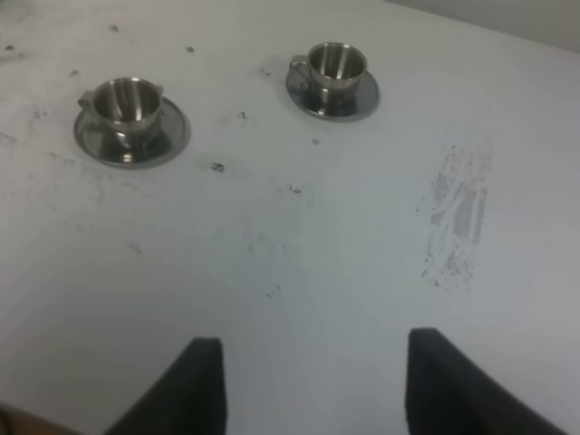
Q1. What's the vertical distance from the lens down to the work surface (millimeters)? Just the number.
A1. 351

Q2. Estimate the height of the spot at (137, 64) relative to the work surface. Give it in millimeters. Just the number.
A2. 0

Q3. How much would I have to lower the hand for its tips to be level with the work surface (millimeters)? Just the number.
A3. 239

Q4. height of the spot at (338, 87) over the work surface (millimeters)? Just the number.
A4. 28

